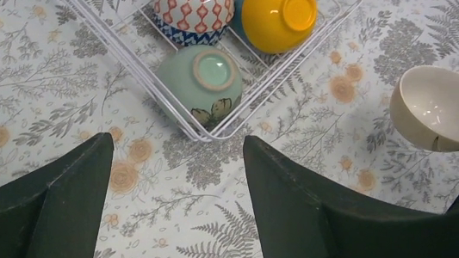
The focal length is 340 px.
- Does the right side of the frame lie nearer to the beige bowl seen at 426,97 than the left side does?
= yes
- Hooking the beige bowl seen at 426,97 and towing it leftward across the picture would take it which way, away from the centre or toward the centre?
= toward the centre
